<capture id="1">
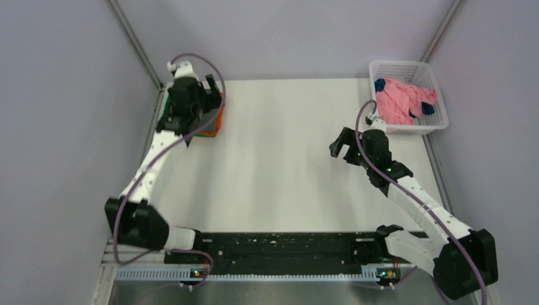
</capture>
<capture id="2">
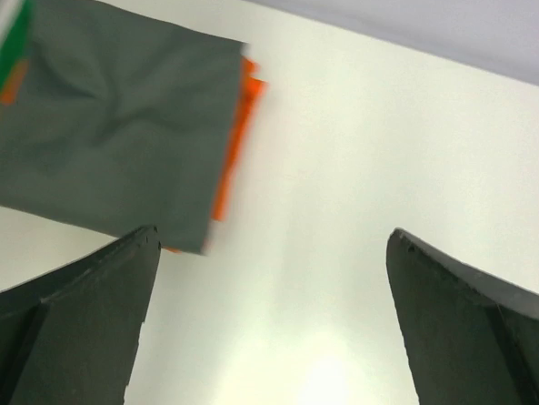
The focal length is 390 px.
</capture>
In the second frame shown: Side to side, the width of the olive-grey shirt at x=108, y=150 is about 7.6 in.
